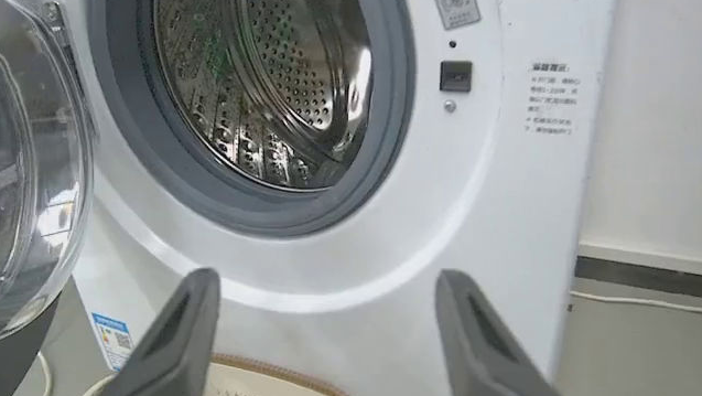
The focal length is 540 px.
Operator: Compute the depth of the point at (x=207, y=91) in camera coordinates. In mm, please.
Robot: Approximately 712 millimeters
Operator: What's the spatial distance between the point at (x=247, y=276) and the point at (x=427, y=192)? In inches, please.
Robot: Approximately 9.3 inches
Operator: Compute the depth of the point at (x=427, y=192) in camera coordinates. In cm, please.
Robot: Approximately 45.6 centimeters
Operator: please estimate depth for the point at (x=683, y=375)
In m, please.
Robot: Approximately 0.772 meters
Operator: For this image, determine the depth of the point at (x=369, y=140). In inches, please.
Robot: Approximately 17.9 inches
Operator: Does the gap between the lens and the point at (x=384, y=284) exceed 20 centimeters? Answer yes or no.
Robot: Yes
